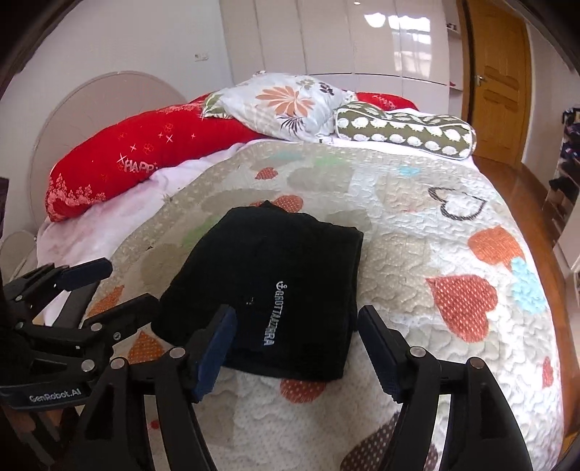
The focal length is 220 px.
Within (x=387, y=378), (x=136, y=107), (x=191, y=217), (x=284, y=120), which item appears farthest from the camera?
(x=136, y=107)

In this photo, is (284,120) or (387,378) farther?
(284,120)

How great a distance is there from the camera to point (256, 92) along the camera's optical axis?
56.4cm

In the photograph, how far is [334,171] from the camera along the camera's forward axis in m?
0.410

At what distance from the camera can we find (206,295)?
0.607 ft

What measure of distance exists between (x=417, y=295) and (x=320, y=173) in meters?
0.298

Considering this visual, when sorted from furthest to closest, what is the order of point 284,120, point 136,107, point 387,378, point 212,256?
point 136,107 → point 284,120 → point 212,256 → point 387,378

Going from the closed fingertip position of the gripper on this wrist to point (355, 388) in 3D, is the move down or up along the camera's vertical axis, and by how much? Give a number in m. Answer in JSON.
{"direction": "down", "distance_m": 0.076}

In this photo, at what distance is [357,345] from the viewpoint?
0.590 ft

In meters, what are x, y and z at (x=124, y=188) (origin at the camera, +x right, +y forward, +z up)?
(-0.596, 0.584, 0.212)

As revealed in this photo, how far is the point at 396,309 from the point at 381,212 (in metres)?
0.167

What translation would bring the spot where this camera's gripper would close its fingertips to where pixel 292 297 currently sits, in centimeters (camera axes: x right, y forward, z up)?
(-0.4, 6.1, -0.5)

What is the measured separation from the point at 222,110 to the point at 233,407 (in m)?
0.740

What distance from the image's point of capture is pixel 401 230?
0.277 metres

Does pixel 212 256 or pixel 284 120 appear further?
pixel 284 120

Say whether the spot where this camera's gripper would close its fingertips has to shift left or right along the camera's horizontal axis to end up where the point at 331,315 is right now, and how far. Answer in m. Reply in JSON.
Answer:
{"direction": "right", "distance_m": 0.027}

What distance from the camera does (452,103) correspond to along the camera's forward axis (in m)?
1.552

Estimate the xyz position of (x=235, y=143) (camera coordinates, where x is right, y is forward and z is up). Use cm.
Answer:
(-20.2, 66.4, 35.5)

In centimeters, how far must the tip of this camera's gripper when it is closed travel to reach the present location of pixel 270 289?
7.3

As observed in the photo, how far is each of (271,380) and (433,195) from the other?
1.196 ft

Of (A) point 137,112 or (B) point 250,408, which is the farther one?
(A) point 137,112

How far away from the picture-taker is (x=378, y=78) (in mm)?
1381

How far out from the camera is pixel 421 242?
252mm

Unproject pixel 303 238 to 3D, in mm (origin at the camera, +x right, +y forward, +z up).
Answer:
(8, 226, 11)

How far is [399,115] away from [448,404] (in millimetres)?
713

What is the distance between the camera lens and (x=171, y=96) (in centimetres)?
128.1

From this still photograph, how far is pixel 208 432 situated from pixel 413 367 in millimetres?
173
